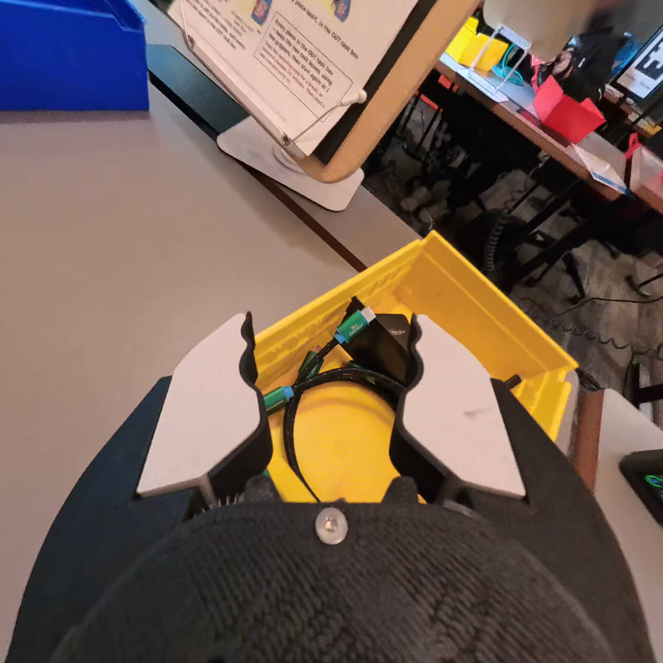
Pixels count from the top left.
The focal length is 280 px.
[request] Compare the depth of the spot at pixel (389, 39) and the spot at pixel (636, 287). Which is farther? Answer in a sentence.
[reply] Comparing the spot at pixel (636, 287) and the spot at pixel (389, 39), the more distant object is the spot at pixel (636, 287).
[request] Estimate depth: the spot at pixel (564, 580). Answer in a sentence.
[reply] Looking through the camera, the spot at pixel (564, 580) is about 47 millimetres away.
[request] Pick the farther one: the spot at pixel (32, 130) or the spot at pixel (373, 46). Answer in a sentence.
[reply] Of the two, the spot at pixel (32, 130) and the spot at pixel (373, 46), the farther is the spot at pixel (32, 130).
[request] Roughly how far is the spot at pixel (373, 46) from the spot at pixel (32, 130) in the actual scene? Reply in plain English.
[reply] Straight-line distance, the spot at pixel (373, 46) to the spot at pixel (32, 130): 403 millimetres.
[request] Measured from the camera, is the spot at pixel (543, 261) farther than the spot at pixel (345, 332)? True or false?
[reply] True.
[request] For the log: distance between the spot at pixel (543, 261) and the spot at pixel (345, 332)? Answer in a sentence.
[reply] The distance of the spot at pixel (543, 261) from the spot at pixel (345, 332) is about 1891 millimetres.
